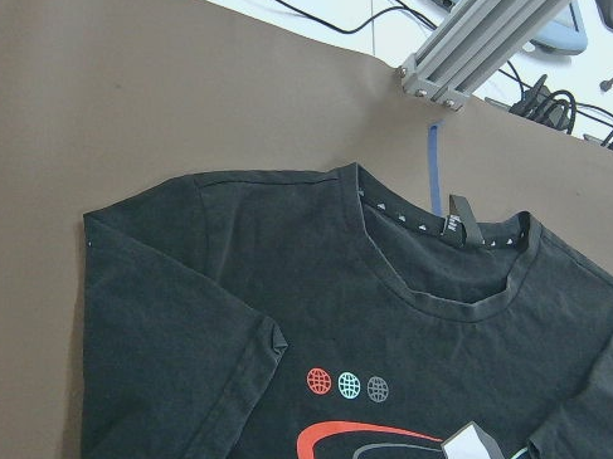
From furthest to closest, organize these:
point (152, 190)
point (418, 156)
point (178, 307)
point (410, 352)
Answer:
point (418, 156), point (410, 352), point (152, 190), point (178, 307)

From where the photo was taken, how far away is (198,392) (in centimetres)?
35.0

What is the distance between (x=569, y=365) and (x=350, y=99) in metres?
0.297

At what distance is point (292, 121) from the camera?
48.6 cm

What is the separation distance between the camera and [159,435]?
0.328 meters

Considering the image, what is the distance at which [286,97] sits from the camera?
0.494 metres

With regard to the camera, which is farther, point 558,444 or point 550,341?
point 550,341

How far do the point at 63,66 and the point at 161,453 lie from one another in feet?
0.895

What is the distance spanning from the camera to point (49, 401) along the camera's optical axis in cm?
32.2

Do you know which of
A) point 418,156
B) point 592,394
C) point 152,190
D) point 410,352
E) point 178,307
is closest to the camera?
point 178,307

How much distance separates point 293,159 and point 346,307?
0.128 m

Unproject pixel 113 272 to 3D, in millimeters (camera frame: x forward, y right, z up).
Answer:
(361, -119, -26)

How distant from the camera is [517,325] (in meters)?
0.490

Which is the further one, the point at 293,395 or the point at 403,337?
the point at 403,337

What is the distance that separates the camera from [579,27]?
0.918 meters

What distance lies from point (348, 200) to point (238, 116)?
10.9 cm

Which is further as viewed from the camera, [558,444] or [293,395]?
[558,444]

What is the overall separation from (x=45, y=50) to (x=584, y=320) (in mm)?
496

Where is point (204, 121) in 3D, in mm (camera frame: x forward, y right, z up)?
(448, -78, 83)

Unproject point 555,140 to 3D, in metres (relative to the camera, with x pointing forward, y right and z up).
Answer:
(0.632, 0.269, 0.096)

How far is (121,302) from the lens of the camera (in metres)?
0.355

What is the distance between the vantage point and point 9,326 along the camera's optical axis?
1.081 feet

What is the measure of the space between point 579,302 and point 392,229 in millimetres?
200
